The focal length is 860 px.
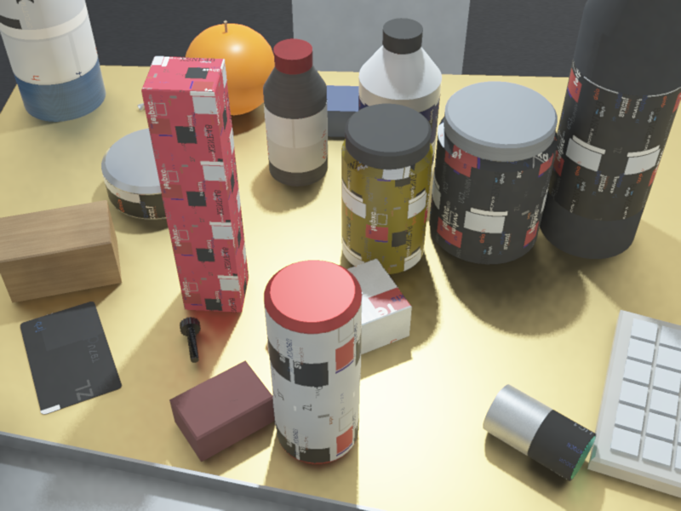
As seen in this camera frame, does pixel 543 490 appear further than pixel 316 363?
Yes

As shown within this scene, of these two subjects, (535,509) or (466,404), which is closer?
(535,509)

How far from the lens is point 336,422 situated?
503 millimetres

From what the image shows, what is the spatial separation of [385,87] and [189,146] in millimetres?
192

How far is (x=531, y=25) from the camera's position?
8.358 ft

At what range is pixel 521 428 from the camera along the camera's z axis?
1.707 feet

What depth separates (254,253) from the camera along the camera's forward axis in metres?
0.666

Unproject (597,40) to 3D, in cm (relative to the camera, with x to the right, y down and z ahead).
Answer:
(16.4, -13.7, 54.8)

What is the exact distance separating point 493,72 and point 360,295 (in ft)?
6.650

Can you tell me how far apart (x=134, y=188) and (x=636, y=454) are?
16.12 inches

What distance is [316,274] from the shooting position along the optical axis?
465 mm

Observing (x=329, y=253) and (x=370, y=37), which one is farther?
(x=370, y=37)

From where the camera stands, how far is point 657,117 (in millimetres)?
570

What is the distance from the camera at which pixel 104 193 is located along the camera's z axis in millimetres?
717

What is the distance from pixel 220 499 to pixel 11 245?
9.58 inches

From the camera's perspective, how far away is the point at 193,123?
1.654 ft

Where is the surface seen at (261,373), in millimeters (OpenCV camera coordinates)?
(-54, 80, 585)
